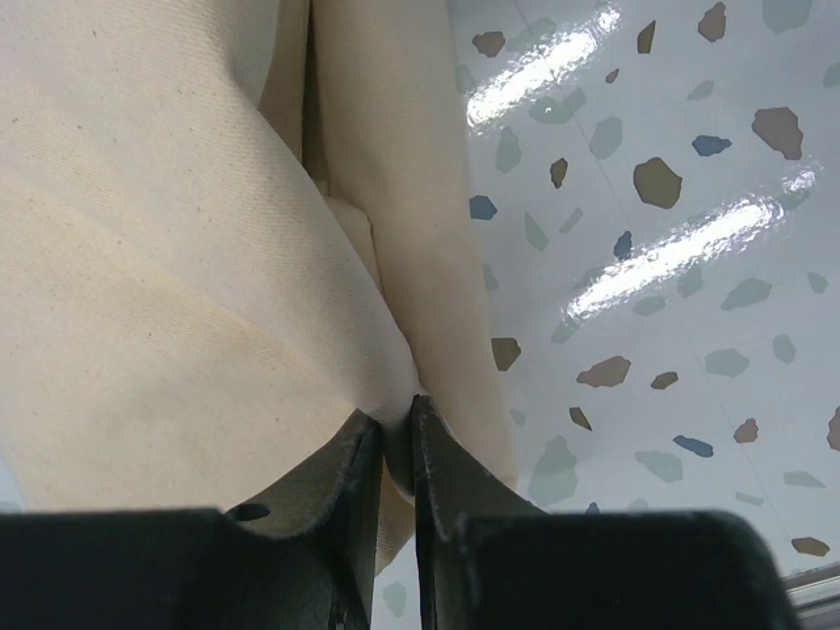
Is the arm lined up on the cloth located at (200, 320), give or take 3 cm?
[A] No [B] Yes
A
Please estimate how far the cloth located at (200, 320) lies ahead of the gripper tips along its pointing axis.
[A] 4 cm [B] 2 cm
A
